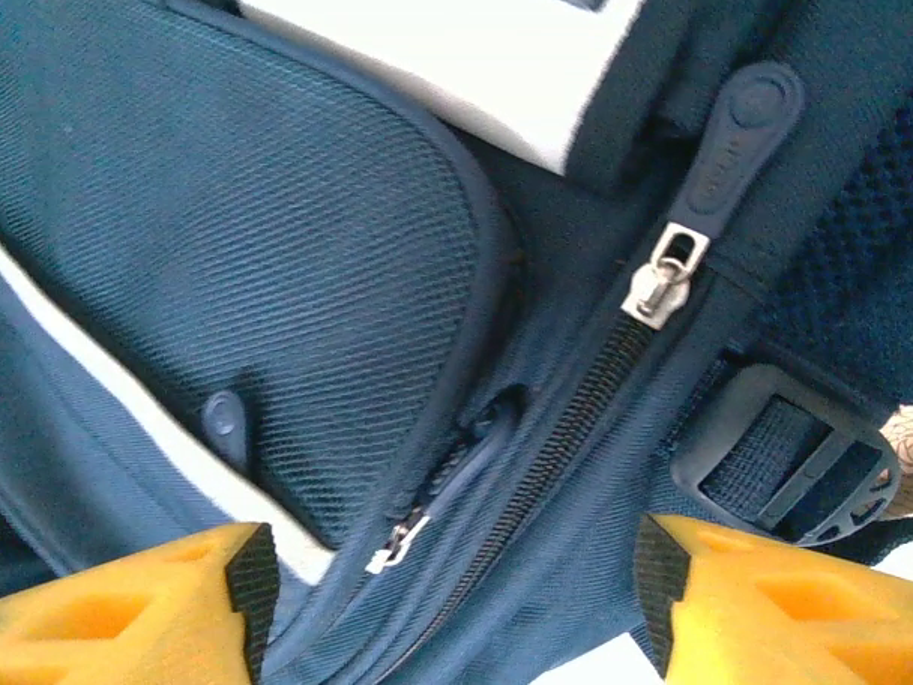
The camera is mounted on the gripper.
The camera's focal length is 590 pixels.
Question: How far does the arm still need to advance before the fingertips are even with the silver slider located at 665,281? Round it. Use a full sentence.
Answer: Along where the gripper points, the separation between its tips and the silver slider located at 665,281 is 0.03 m.

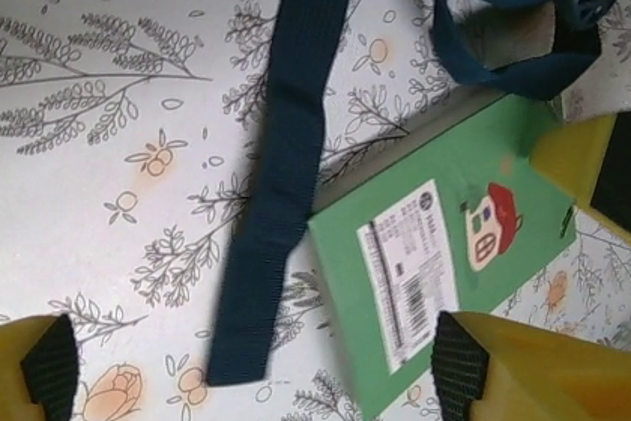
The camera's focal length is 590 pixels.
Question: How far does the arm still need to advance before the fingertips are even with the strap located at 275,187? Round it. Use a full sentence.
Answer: Along where the gripper points, the separation between its tips and the strap located at 275,187 is 0.09 m.

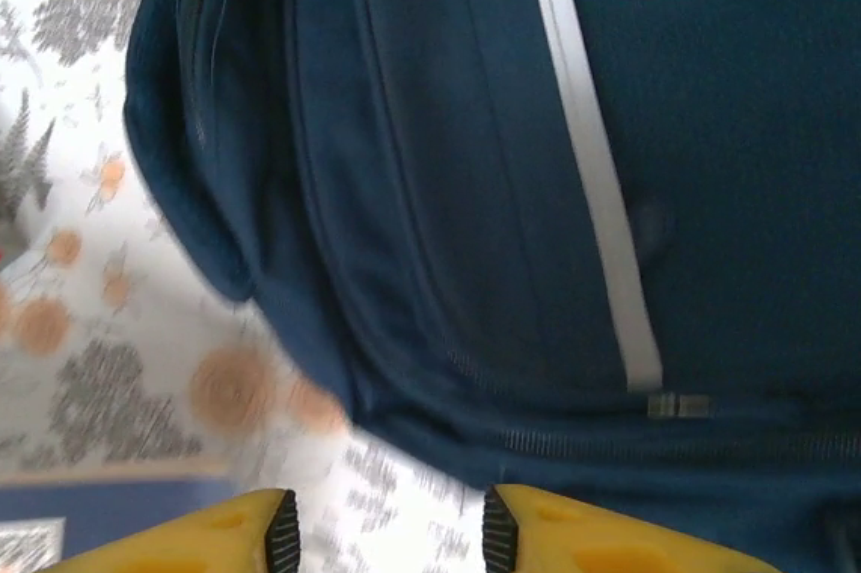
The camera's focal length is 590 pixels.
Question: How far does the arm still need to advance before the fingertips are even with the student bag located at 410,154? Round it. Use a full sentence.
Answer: Along where the gripper points, the separation between its tips and the student bag located at 410,154 is 0.11 m.

